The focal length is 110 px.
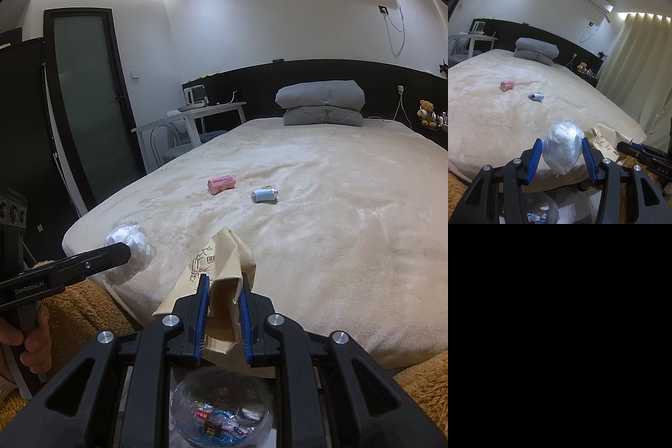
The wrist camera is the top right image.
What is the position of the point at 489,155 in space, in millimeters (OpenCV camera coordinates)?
(-147, 89, 170)

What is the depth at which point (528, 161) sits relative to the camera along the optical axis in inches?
3.08

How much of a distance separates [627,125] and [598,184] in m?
0.68

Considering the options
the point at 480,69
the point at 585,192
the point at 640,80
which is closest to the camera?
the point at 480,69

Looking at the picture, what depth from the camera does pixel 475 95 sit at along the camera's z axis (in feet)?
0.79

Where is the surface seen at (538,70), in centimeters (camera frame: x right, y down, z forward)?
(-19.1, -36.4, 87.7)

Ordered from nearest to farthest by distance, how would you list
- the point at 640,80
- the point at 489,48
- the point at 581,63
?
the point at 640,80
the point at 489,48
the point at 581,63

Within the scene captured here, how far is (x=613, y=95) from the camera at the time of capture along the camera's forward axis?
1833 millimetres

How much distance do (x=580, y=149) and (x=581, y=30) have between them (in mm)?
2457

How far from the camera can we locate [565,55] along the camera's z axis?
1.95 m

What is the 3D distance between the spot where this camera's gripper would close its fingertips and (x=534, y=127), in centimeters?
17.2

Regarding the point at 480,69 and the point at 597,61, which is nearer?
the point at 480,69

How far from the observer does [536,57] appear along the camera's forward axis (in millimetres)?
1398

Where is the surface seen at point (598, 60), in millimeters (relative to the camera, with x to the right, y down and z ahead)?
(906, -1256, 2238)

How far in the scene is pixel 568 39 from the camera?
5.919 feet

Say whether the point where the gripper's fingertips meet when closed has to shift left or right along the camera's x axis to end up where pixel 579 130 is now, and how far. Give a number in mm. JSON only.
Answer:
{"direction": "right", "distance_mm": 20}

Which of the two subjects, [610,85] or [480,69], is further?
[610,85]

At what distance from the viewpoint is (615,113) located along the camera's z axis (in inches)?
26.95

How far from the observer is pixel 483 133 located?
0.629 feet

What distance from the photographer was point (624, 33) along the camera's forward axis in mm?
1516

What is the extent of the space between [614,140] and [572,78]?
1.10 metres

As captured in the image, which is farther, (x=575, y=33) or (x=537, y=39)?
(x=575, y=33)

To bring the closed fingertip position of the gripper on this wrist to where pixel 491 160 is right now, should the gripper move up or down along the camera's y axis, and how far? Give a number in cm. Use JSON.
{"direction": "down", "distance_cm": 6.0}

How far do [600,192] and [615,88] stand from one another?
1764 millimetres

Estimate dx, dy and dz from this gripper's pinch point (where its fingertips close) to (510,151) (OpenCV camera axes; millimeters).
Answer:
(-113, 47, 75)

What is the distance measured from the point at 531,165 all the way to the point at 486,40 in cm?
168.4

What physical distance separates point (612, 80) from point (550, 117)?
2.02 m
